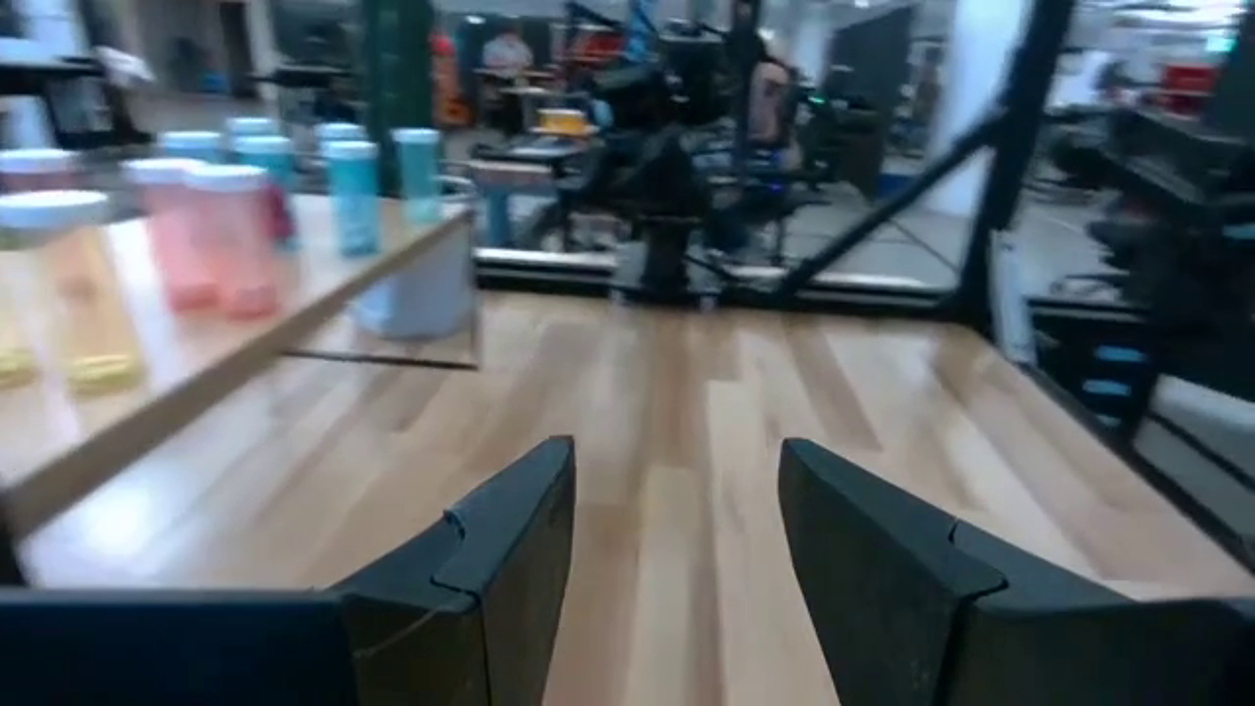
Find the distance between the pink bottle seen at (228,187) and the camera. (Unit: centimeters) 25.1 cm
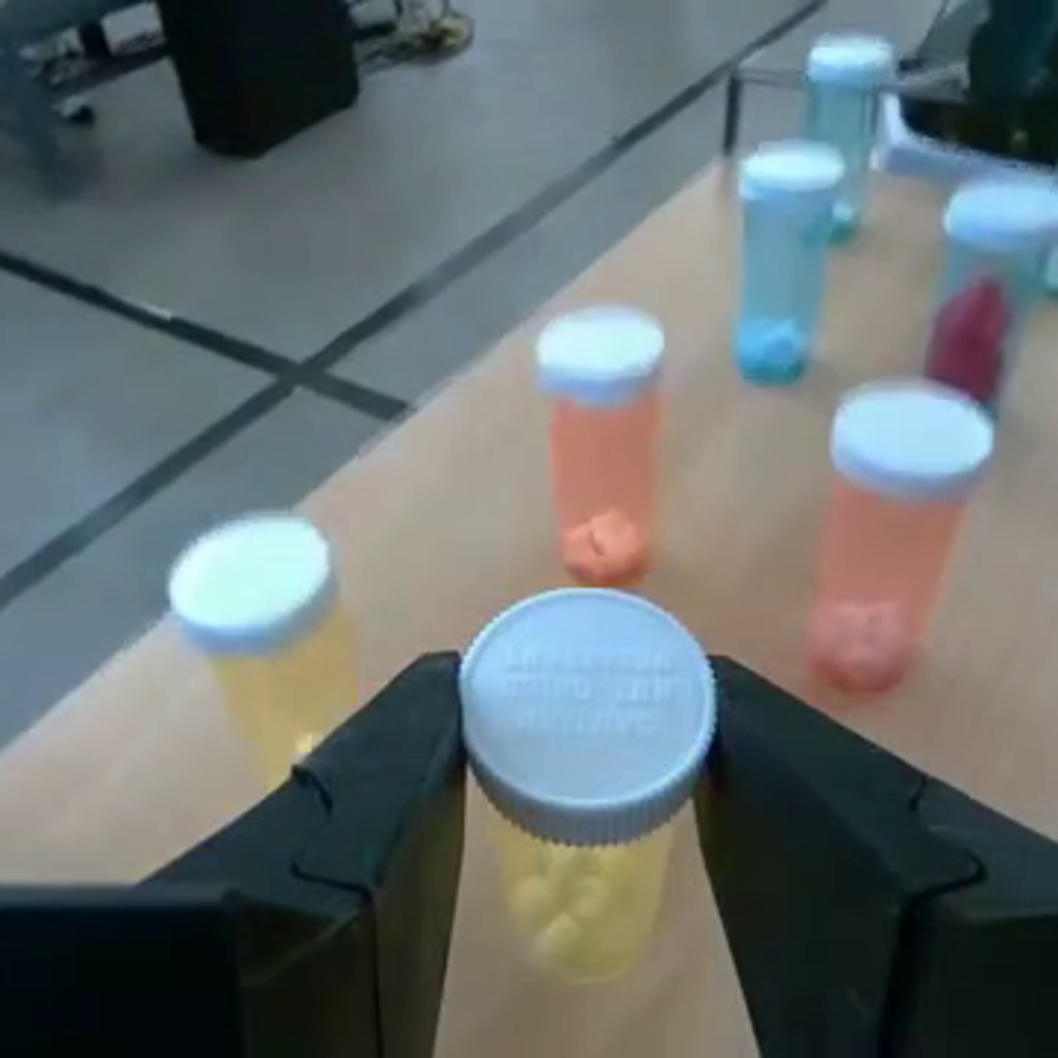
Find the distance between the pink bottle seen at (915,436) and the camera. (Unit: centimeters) 16.2 cm
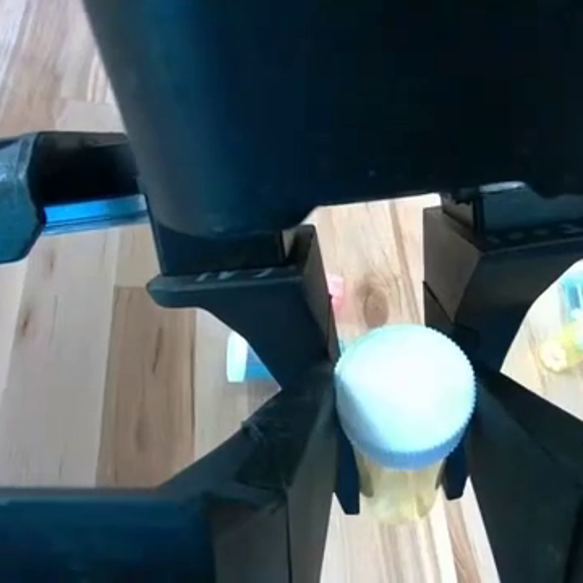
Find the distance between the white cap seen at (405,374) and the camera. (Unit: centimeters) 9.1 cm
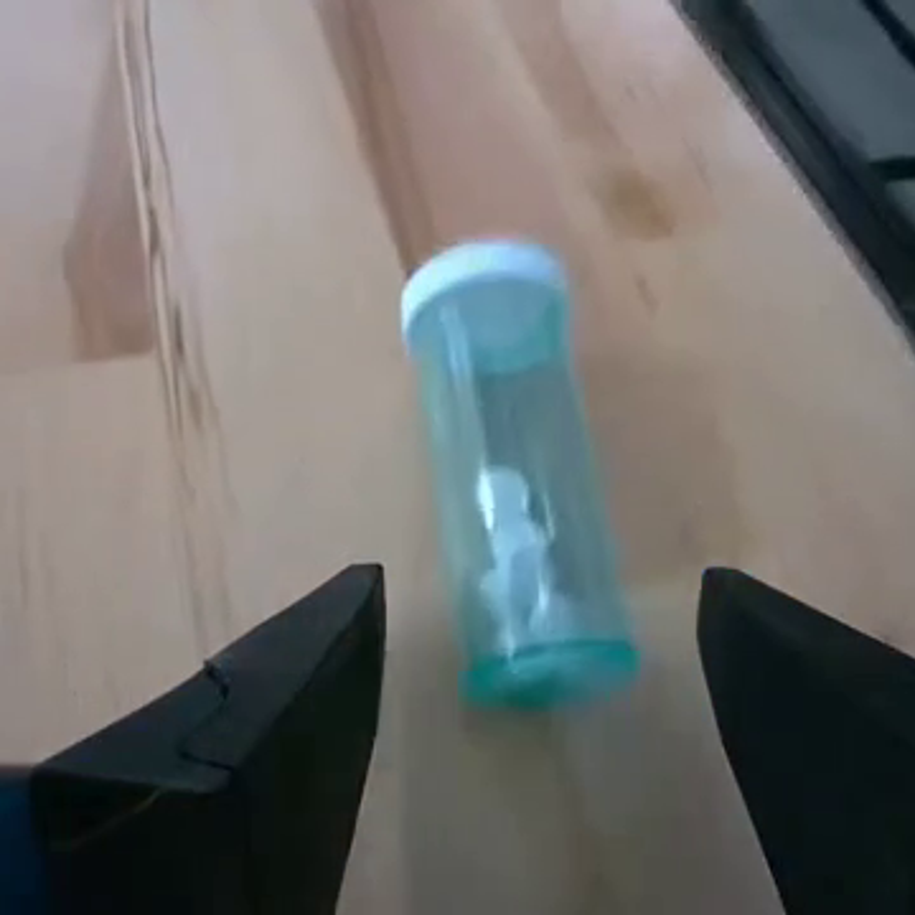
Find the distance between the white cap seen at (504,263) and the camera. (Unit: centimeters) 12.1 cm
